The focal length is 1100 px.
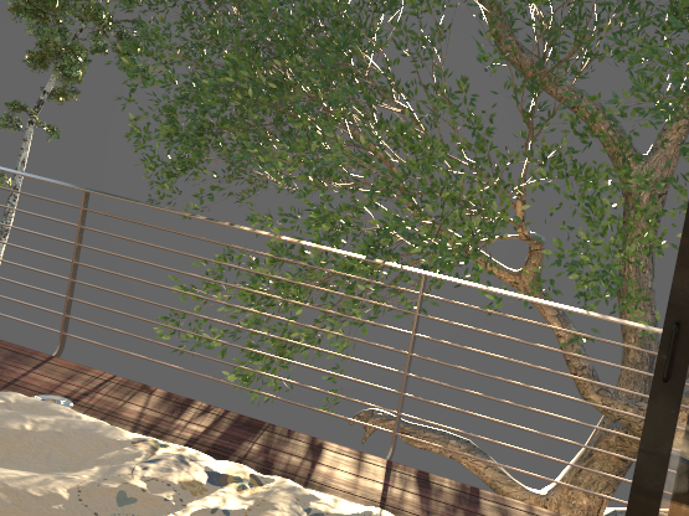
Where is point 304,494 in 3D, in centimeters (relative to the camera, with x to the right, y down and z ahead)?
(-8, 51, 244)

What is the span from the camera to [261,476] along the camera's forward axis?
253 centimetres

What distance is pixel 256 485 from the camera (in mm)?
2483

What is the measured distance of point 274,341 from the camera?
858 centimetres

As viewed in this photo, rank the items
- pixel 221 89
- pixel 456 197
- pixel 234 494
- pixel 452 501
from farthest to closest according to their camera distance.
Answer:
pixel 221 89 > pixel 456 197 > pixel 452 501 > pixel 234 494

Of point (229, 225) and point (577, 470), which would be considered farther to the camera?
point (577, 470)

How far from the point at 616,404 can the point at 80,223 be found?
23.0 ft

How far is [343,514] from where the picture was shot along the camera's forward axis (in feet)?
7.84

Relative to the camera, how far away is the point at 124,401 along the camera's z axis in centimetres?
467

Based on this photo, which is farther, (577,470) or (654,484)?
(577,470)

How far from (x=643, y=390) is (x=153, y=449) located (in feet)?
33.2

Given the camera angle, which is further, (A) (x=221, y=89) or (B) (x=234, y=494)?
(A) (x=221, y=89)

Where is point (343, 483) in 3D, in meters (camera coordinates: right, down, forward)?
(0.00, 0.83, 4.16)

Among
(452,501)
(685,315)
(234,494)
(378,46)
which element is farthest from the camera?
(378,46)

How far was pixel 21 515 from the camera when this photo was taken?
213 cm

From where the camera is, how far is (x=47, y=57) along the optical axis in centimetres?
2430

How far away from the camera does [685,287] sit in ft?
9.75

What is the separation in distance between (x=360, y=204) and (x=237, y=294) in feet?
6.19

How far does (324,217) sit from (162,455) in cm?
503

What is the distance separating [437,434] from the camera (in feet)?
41.8

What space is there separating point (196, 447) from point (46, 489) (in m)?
2.07

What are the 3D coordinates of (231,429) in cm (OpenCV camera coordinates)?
(-45, 68, 454)

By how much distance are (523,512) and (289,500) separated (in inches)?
78.6
